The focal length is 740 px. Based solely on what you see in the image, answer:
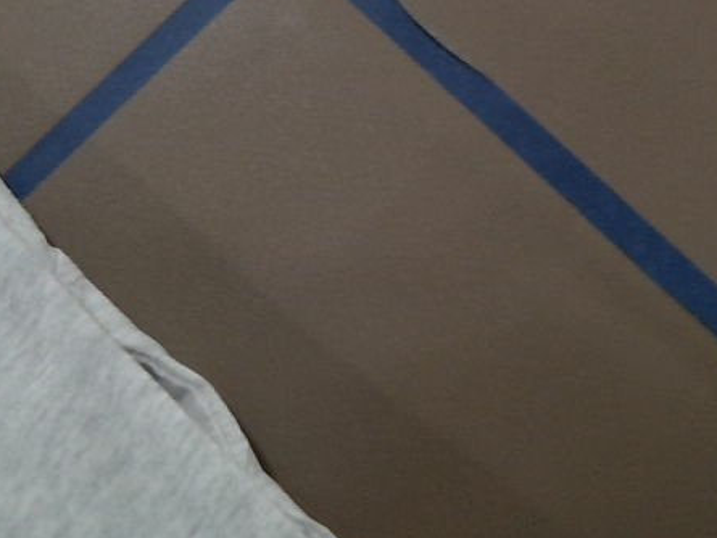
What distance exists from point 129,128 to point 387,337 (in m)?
0.093

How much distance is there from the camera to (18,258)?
19.5 cm

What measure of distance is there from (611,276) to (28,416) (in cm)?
15.3

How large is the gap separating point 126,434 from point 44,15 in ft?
0.410

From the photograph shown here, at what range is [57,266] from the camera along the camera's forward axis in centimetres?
19.9

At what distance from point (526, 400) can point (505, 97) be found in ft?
0.258

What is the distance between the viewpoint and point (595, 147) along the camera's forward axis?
0.194 metres

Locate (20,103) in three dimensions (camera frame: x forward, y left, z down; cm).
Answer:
(21.1, 9.8, -4.8)

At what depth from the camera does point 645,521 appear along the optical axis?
18.0 cm

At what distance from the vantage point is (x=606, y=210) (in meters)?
0.192

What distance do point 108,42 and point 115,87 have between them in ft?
0.047

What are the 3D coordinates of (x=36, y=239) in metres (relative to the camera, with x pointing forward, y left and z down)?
(0.200, 0.088, -0.008)

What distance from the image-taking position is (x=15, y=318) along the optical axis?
0.632 feet

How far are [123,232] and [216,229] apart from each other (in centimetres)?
2.6

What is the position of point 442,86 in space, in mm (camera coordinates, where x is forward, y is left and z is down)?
(201, -22, -49)

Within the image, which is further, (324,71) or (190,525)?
(324,71)

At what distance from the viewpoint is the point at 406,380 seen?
189 millimetres

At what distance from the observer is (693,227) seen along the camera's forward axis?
189 millimetres

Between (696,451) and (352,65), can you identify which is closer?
(696,451)

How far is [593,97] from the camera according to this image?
19.7 centimetres
